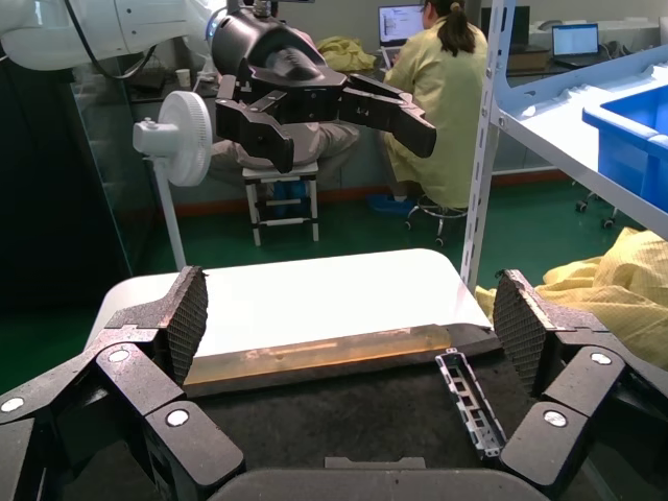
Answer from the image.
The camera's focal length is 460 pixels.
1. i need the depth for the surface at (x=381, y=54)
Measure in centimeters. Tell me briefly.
The range from the camera to the surface at (x=381, y=54) is 277.5 cm.
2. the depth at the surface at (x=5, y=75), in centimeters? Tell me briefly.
The range from the camera to the surface at (x=5, y=75) is 142.9 cm.
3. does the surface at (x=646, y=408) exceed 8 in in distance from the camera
nope
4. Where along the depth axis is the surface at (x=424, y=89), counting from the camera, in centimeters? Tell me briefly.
The surface at (x=424, y=89) appears at a camera distance of 218.2 cm.
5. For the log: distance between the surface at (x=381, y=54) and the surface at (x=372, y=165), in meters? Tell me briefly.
Straight-line distance, the surface at (x=381, y=54) to the surface at (x=372, y=165): 0.666 m.
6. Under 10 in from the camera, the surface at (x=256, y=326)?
nope
